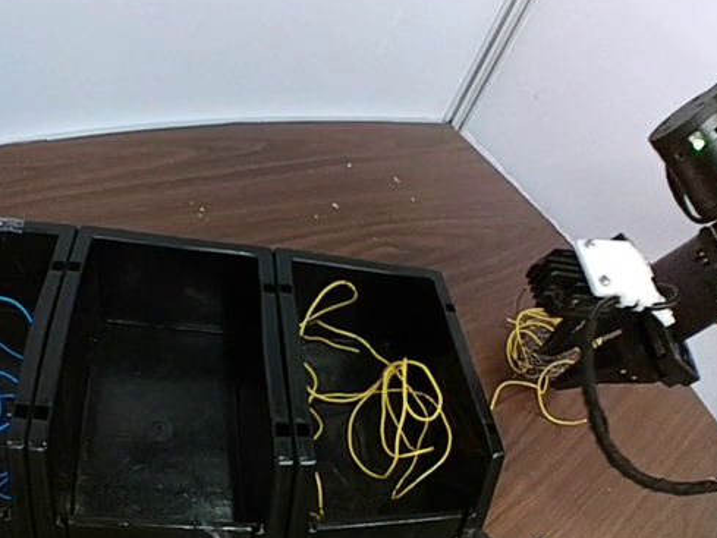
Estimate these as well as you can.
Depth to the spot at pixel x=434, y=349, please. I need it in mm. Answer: Roughly 319 mm
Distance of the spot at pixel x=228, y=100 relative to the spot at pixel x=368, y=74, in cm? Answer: Roughly 20.5 cm
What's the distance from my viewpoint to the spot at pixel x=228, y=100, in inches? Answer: Roughly 21.8 in
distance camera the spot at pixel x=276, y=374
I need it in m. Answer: Roughly 0.240 m
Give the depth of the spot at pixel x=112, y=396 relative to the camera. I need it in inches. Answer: Roughly 10.7 in
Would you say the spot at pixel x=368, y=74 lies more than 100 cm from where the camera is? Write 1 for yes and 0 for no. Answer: 0
